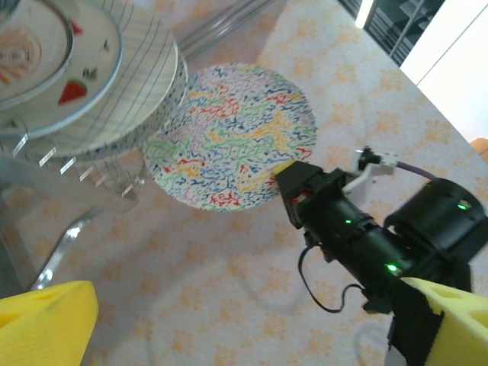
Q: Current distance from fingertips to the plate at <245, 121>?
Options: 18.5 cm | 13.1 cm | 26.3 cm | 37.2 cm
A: 37.2 cm
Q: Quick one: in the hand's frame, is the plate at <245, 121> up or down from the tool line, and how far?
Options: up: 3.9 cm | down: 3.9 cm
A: down: 3.9 cm
